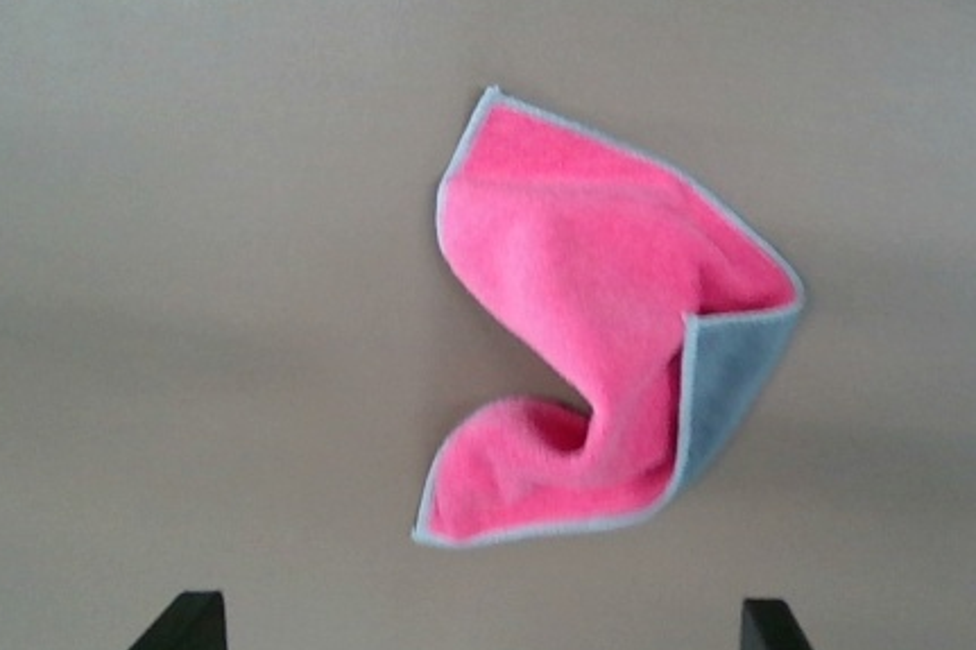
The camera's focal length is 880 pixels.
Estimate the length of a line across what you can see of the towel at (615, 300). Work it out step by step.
True size ~ 18.7 cm
Opposite edges: (599, 529), (627, 148)
Size in pixels = sqrt((627 - 599)**2 + (529 - 148)**2) = 382 px
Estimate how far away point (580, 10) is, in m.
0.386
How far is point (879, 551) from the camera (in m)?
0.443
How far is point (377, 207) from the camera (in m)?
0.407
